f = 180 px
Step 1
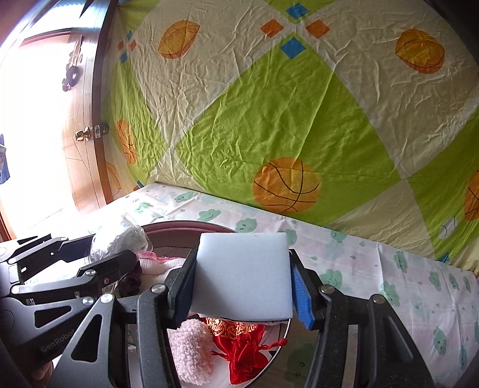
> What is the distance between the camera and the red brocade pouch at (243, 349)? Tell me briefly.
I'd estimate 12.4 cm.
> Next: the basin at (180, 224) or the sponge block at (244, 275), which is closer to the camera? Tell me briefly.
I'd say the sponge block.
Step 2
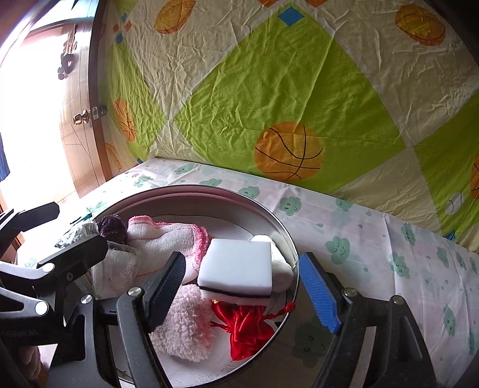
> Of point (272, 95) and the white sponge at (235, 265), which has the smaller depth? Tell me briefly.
Closer: the white sponge at (235, 265)
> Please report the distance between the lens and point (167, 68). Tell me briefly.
Maybe 33.7 cm.
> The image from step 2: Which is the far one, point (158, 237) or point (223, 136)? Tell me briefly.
Farther: point (223, 136)
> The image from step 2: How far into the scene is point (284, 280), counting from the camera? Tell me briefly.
Its depth is about 16.0 cm.
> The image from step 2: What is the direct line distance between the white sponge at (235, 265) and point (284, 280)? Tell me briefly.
Around 5.4 cm.
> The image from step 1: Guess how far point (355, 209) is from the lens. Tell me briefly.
About 34.6 cm from the camera.
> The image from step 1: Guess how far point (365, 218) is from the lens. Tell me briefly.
I'd say 34.6 cm.
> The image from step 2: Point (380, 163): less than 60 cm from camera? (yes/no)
Yes
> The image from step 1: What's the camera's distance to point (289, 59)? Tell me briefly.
Looks like 25.0 cm.
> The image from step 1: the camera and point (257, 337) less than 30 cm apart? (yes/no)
Yes
